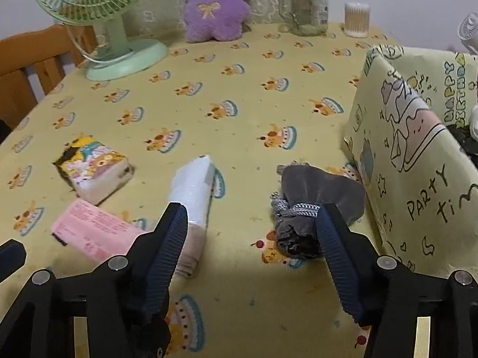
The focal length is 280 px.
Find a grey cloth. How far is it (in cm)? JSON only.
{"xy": [306, 187], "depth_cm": 16.3}
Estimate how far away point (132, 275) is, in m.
0.073
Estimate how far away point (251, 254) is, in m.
0.169
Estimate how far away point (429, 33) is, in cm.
63.4
